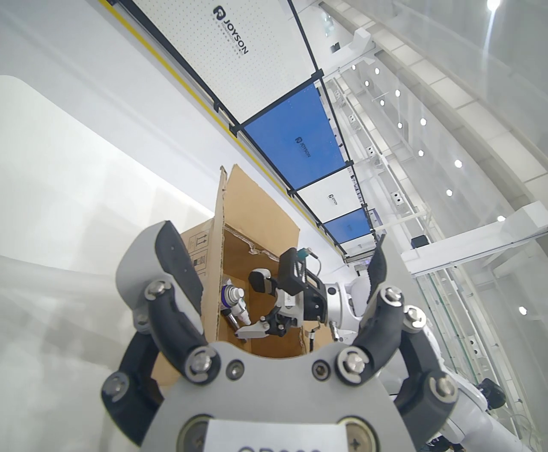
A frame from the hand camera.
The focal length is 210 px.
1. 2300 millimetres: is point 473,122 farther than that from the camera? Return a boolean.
True
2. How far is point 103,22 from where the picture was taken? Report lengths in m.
1.214 metres
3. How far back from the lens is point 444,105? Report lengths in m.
6.121 metres
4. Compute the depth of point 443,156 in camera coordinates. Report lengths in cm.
667.6 centimetres
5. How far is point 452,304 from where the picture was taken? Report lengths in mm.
6967 millimetres
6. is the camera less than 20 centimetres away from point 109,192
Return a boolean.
False
